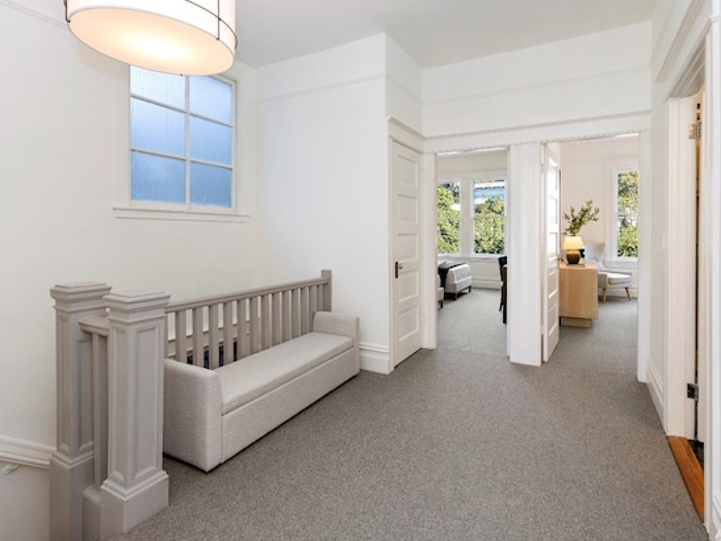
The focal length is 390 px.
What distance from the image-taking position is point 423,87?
397 centimetres

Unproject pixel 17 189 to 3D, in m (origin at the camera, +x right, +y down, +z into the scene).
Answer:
(-2.01, -0.47, 2.45)

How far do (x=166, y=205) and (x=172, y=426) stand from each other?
186 centimetres

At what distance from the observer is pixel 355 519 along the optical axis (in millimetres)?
1688

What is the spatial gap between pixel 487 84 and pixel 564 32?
0.71 metres

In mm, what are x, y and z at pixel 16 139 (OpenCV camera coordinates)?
(-2007, -765, 2440)

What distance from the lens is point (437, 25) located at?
10.4ft

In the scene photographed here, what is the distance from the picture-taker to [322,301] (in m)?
3.66

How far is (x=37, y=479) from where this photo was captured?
2.58m

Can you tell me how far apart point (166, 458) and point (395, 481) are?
1.28 m

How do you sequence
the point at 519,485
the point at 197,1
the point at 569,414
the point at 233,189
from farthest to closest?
1. the point at 233,189
2. the point at 569,414
3. the point at 519,485
4. the point at 197,1

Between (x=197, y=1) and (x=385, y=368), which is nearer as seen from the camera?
(x=197, y=1)

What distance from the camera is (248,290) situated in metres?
2.94

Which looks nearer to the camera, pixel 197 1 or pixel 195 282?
pixel 197 1

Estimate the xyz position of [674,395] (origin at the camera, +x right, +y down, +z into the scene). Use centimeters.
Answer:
(184, 73, 220)

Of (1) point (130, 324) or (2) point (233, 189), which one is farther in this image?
(2) point (233, 189)

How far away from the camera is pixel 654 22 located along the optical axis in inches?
111

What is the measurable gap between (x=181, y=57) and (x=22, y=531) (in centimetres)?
293

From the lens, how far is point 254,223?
4.10 meters

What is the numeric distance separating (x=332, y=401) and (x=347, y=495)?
3.59ft

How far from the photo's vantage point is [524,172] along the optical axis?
11.5 ft

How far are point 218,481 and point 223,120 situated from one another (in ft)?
10.4

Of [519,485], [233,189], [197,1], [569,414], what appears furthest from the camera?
[233,189]
